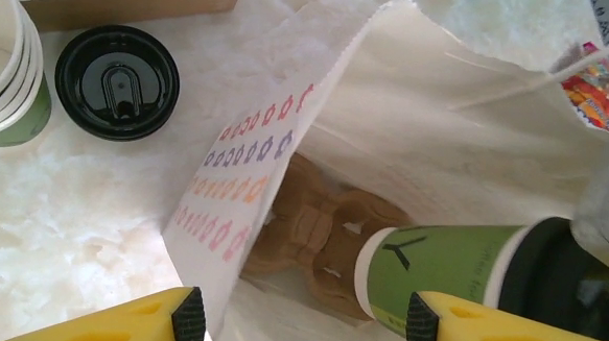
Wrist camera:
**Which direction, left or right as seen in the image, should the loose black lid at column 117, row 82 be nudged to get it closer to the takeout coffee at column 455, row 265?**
Right

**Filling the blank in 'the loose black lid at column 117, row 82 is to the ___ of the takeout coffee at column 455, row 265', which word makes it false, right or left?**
Right

